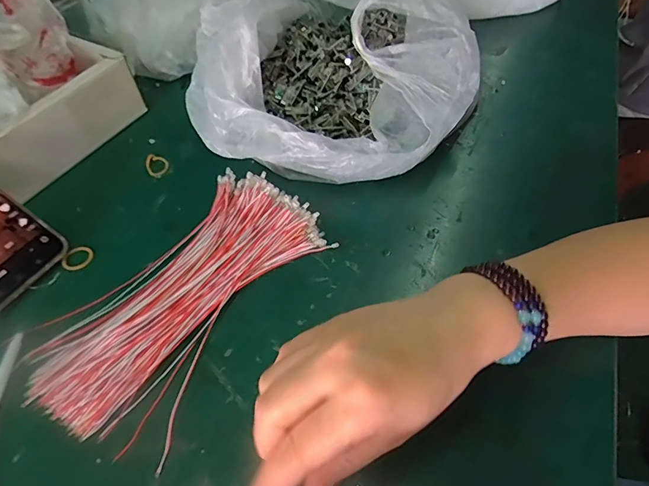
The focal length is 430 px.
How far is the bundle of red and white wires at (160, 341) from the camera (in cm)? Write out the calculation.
Endpoints: (269, 183), (72, 437)
Physical size ~ 22.6 cm
Size in the image = sqrt((269 - 72)**2 + (437 - 183)**2) = 321 px
Distance from the camera = focal length * physical size / size in the image = 430 * 22.6 / 321 = 30.3 cm
